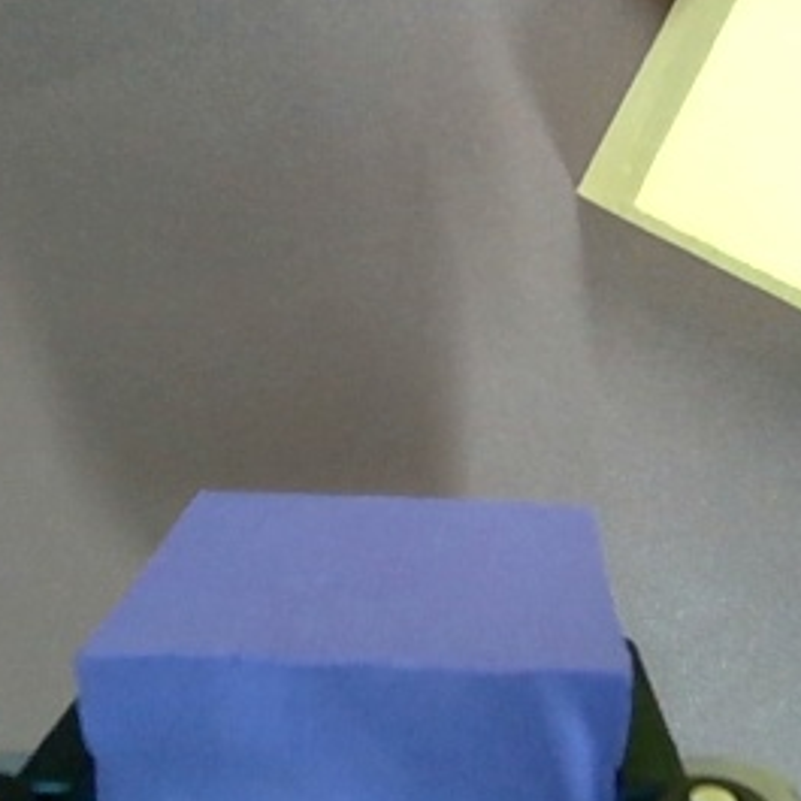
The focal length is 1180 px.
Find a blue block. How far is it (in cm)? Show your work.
Pixel: (361, 702)
Edges: (92, 749), (621, 749)
Size in the image = 621 − 92 = 529 px
Real size ≈ 5.6 cm
Distance = focal length × real size / size in the image = 1180 × 5.6 / 529 = 12.5 cm
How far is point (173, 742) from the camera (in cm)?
12.1
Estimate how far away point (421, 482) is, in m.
0.24
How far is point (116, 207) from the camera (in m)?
0.23
